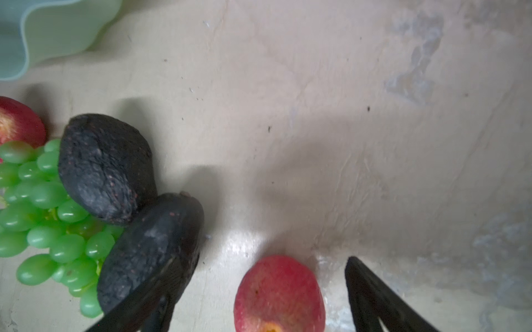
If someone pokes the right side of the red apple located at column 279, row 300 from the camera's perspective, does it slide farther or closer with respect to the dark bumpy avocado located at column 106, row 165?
closer

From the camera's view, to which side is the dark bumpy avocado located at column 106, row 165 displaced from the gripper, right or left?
left

